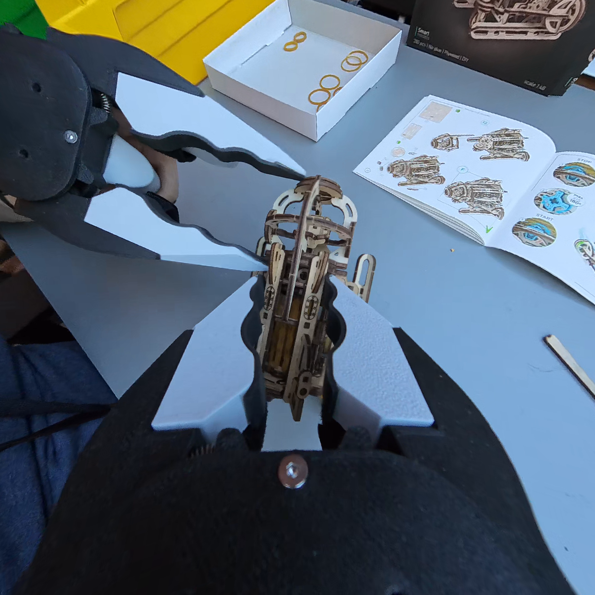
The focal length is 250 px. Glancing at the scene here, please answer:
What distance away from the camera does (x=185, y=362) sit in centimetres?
7.9

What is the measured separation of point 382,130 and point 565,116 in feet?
0.643

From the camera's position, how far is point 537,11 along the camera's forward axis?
0.245m

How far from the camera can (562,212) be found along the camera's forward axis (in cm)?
22.8

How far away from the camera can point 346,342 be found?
8.7cm

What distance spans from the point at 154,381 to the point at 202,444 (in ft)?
0.080

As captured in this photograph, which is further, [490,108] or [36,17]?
[36,17]

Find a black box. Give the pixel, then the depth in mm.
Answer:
[499, 41], 279 mm

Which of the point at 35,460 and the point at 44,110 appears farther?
the point at 35,460

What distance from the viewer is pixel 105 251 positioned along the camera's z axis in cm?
13.4

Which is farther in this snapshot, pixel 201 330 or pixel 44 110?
pixel 44 110

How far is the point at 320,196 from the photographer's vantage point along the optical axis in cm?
15.5

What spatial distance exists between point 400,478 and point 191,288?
0.244 meters

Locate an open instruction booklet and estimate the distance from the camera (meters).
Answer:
(482, 177), 0.247 meters

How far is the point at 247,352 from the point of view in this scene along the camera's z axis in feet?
0.273

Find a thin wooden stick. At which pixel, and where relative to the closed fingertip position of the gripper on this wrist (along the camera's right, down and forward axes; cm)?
[570,363], offset (21.3, 6.5, 4.0)

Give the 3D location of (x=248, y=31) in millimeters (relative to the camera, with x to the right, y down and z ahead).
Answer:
(-67, -361, 338)

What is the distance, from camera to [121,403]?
0.067 m

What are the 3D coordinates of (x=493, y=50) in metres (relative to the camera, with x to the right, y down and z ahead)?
(0.225, -0.283, 0.287)

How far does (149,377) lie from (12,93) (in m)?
0.151
